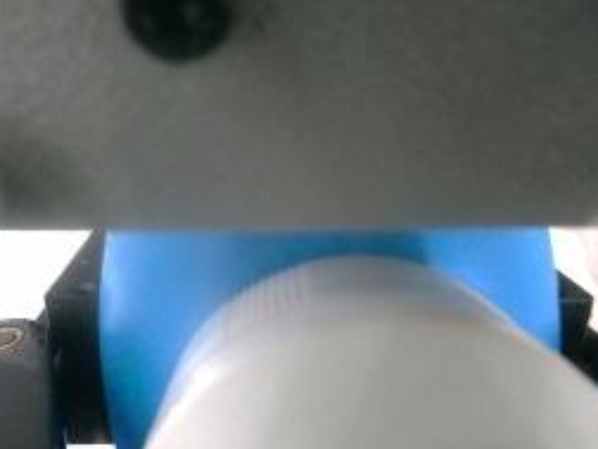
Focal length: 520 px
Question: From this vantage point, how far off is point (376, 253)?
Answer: about 7.7 cm

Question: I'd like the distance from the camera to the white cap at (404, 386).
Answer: about 5.5 cm

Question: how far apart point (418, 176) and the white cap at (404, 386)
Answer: about 2.2 cm

